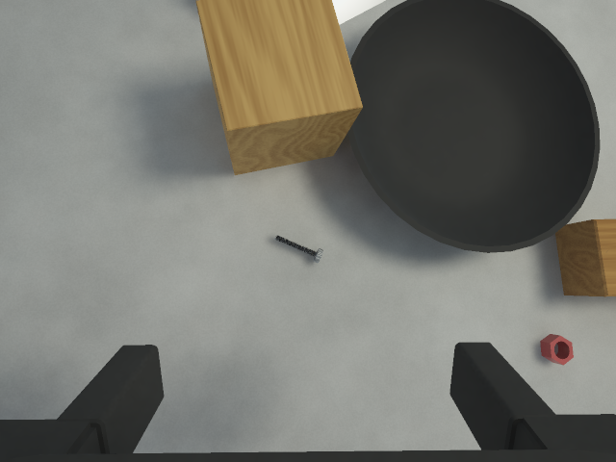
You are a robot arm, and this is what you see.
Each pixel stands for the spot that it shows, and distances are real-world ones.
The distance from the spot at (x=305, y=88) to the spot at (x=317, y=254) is 7.5 centimetres.
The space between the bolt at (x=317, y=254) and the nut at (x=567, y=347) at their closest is 12.7 centimetres.
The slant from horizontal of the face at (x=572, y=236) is 90°.
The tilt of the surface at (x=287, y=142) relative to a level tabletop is 90°.
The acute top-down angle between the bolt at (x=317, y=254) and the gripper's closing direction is 23°.
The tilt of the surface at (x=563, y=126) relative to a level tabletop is 45°.
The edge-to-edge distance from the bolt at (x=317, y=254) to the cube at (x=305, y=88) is 3.4 centimetres.
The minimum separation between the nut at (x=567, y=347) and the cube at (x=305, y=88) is 14.8 centimetres.
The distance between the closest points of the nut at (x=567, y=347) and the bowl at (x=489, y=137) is 5.5 centimetres.
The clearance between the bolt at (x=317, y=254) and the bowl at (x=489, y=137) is 3.7 centimetres.
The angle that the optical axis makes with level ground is 78°.
